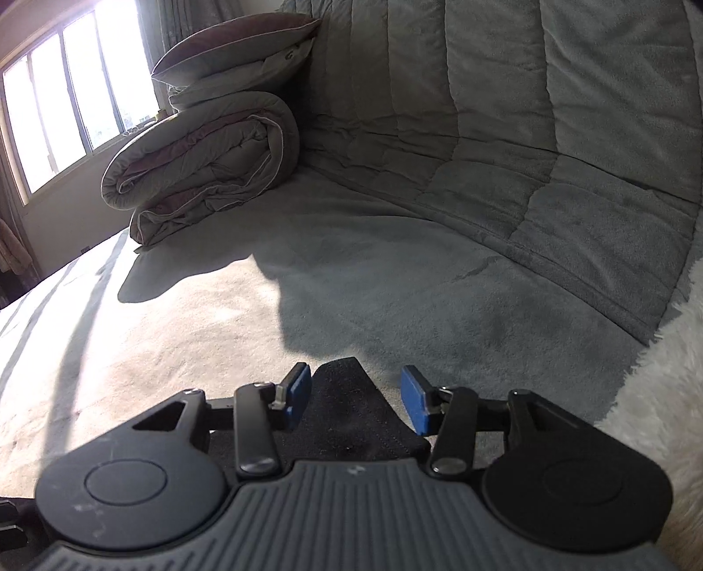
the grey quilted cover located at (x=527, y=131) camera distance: 0.25 metres.
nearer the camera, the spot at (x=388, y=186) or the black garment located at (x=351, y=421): The black garment located at (x=351, y=421).
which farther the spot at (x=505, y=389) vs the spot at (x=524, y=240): The spot at (x=524, y=240).
